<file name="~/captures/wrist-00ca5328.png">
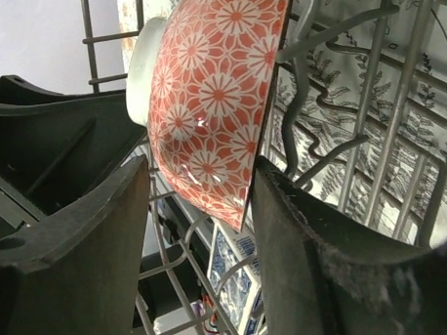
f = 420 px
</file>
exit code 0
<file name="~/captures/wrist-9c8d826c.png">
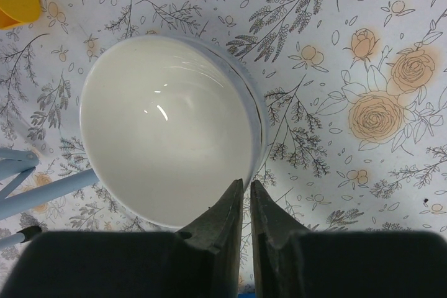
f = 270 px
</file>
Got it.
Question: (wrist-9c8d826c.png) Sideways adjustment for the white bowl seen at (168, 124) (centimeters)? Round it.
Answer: 6 to the left

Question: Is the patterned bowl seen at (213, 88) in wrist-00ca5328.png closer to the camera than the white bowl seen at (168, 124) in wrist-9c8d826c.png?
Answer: Yes

